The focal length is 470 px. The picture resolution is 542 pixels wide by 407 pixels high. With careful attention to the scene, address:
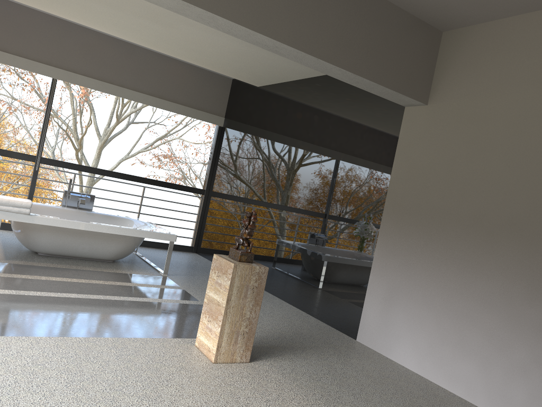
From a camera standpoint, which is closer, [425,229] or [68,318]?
[68,318]

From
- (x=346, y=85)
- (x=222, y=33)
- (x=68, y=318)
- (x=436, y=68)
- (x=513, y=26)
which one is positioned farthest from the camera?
(x=346, y=85)

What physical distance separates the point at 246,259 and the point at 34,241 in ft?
10.0

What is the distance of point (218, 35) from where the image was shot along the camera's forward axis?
506 centimetres

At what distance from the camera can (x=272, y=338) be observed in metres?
4.06

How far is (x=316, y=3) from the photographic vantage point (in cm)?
356

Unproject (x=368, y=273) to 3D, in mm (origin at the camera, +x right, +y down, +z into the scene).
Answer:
(948, 725, 4581)

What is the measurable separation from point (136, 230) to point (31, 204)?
1141 millimetres

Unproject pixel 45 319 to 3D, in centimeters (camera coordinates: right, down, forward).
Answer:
(-162, 87, 337)

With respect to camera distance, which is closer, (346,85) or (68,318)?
(68,318)

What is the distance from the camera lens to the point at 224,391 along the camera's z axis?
2.80m

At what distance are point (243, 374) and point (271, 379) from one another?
193 millimetres

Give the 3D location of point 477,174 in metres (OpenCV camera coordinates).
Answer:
(1.66, -0.20, 3.78)

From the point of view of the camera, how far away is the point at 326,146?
546 cm

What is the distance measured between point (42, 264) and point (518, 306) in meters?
4.48

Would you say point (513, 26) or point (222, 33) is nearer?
point (513, 26)

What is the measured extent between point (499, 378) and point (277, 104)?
4403 millimetres

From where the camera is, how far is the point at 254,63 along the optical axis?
587 cm

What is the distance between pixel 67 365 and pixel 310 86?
4.35 meters

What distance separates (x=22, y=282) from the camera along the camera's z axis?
13.7ft

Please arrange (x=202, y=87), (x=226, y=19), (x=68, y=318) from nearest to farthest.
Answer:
(x=226, y=19)
(x=68, y=318)
(x=202, y=87)

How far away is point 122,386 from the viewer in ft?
8.55

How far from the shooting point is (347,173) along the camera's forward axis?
5082mm
